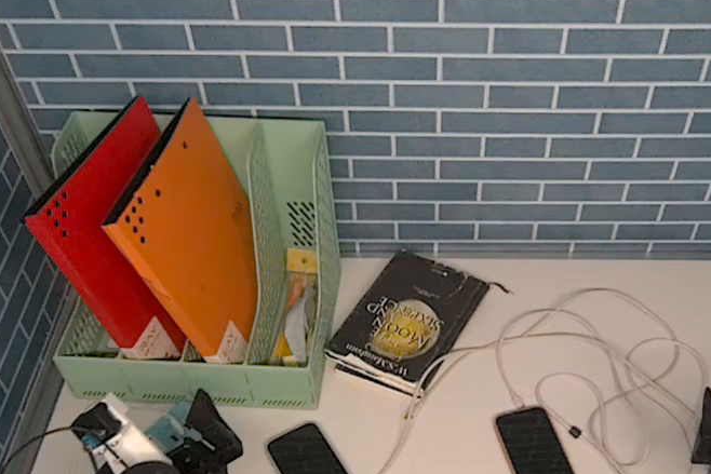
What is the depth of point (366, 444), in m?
1.015
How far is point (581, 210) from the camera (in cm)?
120.7
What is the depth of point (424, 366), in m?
1.061
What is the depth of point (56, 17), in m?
0.972
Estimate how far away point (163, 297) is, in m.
0.915
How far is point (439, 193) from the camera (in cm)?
117.8
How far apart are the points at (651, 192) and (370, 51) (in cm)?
46.3
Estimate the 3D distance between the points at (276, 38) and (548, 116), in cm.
36.8
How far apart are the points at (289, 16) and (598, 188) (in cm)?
50.0
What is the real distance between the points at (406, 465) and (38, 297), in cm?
60.1
